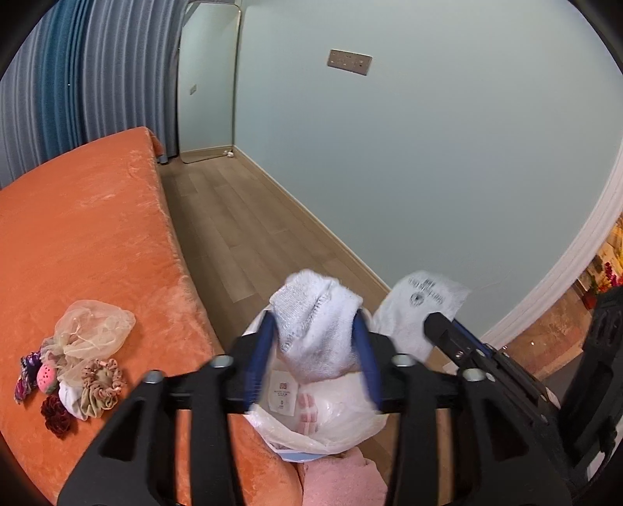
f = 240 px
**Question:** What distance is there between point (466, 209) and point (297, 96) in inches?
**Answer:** 40.2 in

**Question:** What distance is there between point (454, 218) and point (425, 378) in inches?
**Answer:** 32.6 in

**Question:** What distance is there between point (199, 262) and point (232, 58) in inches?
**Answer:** 66.6 in

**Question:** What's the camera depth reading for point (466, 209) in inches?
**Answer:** 27.0 in

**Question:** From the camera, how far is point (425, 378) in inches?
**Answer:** 2.5 in

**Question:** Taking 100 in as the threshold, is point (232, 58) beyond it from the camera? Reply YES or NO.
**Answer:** NO

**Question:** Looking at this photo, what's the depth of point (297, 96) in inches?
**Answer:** 43.5 in

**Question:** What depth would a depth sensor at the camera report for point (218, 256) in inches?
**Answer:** 42.9 in

